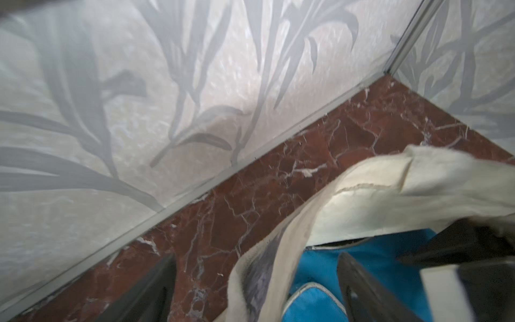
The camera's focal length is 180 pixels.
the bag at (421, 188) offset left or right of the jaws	right by 13.3 centimeters
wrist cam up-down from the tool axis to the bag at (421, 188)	up by 0.3 centimeters
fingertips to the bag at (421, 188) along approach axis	5.8 centimeters
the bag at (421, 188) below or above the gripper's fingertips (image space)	above
